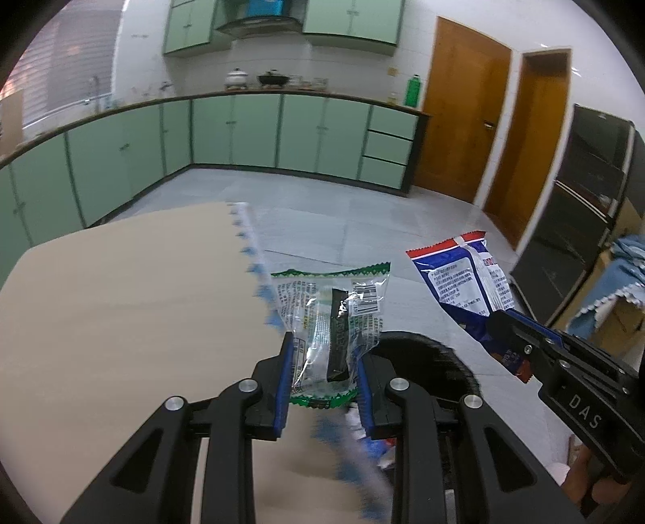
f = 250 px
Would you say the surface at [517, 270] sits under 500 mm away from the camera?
No

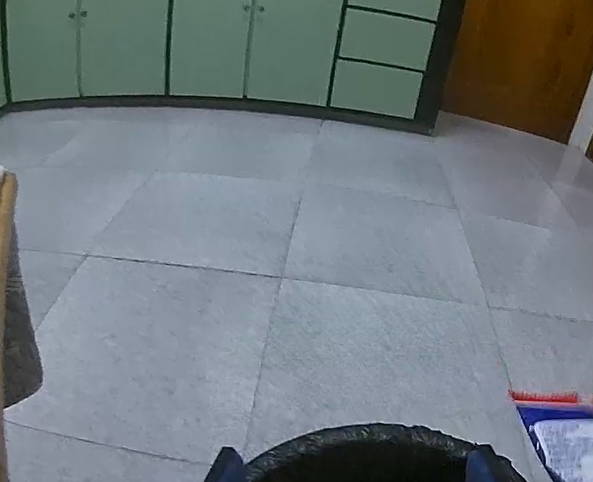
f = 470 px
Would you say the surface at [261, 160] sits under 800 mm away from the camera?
No

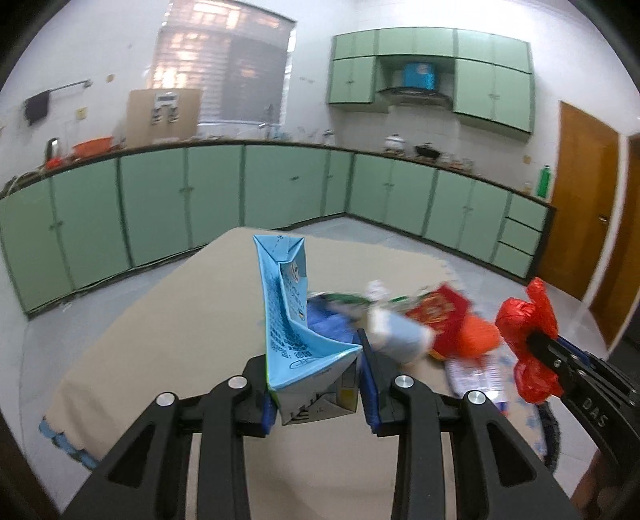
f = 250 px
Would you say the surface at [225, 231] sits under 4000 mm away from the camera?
Yes

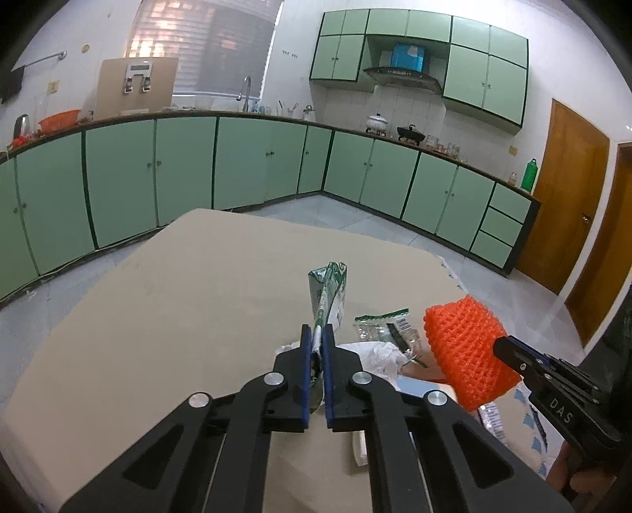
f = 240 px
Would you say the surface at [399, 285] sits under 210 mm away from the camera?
No

